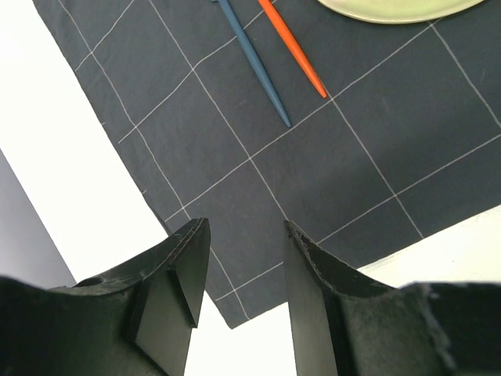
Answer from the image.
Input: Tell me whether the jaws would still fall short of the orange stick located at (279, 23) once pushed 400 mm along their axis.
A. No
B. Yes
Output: A. No
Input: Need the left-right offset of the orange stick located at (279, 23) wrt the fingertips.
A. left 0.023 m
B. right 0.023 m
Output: B. right 0.023 m
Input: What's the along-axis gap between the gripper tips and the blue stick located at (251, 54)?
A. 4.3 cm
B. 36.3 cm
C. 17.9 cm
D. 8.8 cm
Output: C. 17.9 cm
